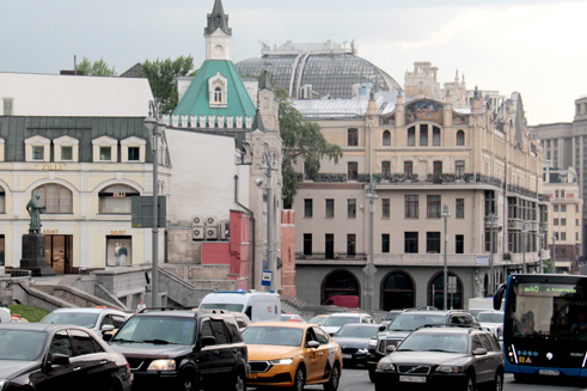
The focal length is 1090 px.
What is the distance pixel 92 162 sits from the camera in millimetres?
66544

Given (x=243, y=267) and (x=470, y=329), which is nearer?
(x=470, y=329)

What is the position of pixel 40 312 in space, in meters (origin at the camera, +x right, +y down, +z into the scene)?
(-10.00, 4.62, 42.76)

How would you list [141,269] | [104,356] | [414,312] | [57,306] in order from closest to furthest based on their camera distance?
[104,356] < [414,312] < [57,306] < [141,269]

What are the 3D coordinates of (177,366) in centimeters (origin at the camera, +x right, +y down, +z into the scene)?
(-190, 280, 1775)

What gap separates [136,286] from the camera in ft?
193

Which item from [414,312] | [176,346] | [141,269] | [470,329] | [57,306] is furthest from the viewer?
[141,269]

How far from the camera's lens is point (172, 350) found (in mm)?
17988

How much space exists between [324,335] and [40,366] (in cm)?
1111

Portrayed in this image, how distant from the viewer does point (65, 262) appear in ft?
220

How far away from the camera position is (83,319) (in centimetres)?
2592

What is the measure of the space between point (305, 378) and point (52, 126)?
48.3 meters

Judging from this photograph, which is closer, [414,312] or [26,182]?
[414,312]

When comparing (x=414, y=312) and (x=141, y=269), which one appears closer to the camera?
(x=414, y=312)

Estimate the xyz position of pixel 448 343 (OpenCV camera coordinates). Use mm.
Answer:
(3122, 2978, 21862)

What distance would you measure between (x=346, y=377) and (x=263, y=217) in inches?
1923

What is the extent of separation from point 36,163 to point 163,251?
387 inches

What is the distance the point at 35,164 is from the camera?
66305 mm

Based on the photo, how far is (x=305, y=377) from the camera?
22.5 meters

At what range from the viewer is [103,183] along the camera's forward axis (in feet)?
218

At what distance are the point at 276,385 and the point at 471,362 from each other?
12.9ft

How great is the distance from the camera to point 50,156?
219 feet

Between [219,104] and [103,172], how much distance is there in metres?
15.6
